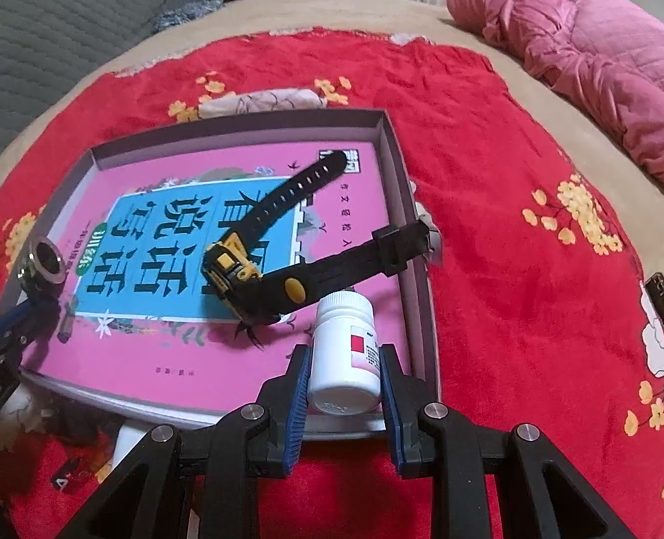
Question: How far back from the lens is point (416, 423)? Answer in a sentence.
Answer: The camera is separated from point (416, 423) by 7.0 cm.

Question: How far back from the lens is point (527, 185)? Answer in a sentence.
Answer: The camera is separated from point (527, 185) by 22.6 cm.

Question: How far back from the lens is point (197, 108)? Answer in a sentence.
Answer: The camera is separated from point (197, 108) by 27.3 cm.

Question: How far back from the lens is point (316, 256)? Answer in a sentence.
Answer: The camera is separated from point (316, 256) by 17.5 cm.

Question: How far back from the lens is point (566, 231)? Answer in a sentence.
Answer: The camera is separated from point (566, 231) by 18.8 cm.

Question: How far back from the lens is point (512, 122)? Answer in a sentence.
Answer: The camera is separated from point (512, 122) by 29.0 cm.

